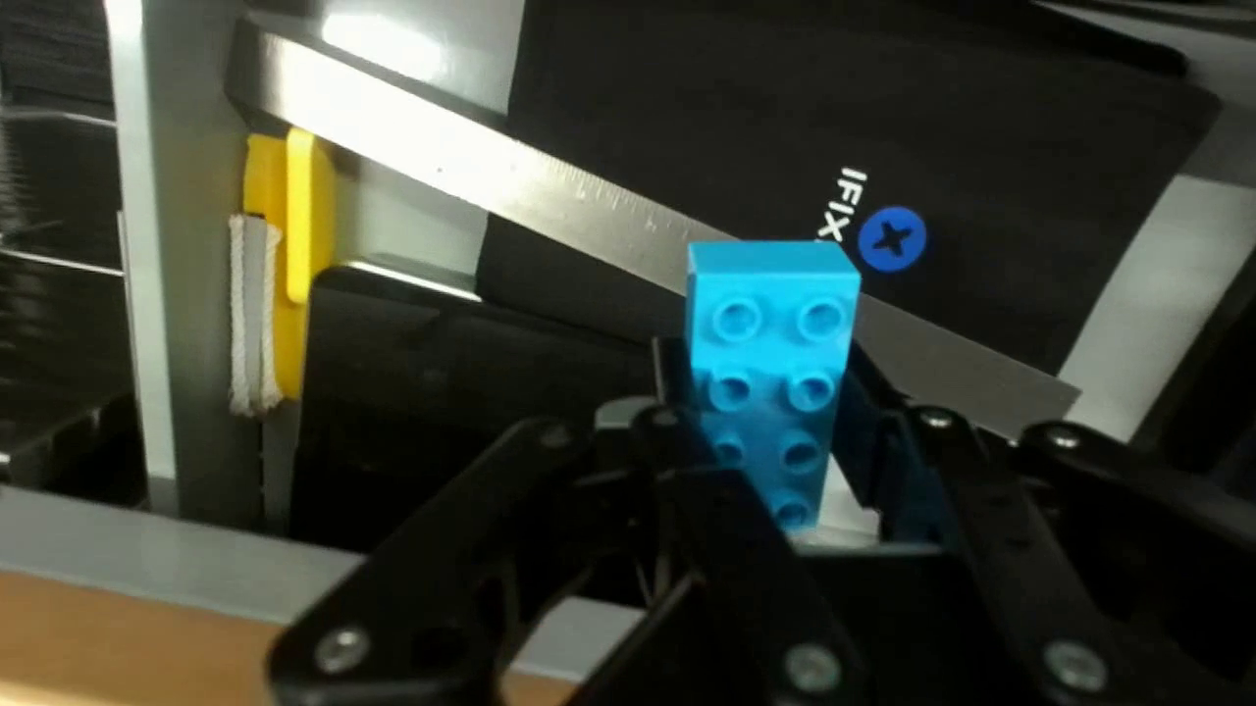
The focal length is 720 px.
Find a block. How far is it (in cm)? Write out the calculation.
Pixel: (773, 290)
Endpoints: (694, 382), (838, 387)
Size in the image = sqrt((838 - 694)**2 + (387 - 382)**2) = 144 px
True size ~ 3.1 cm
Depth = focal length * true size / size in the image = 720 * 3.1 / 144 = 15.5 cm
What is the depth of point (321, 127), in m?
0.253
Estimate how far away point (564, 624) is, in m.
0.218
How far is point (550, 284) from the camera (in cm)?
26.3
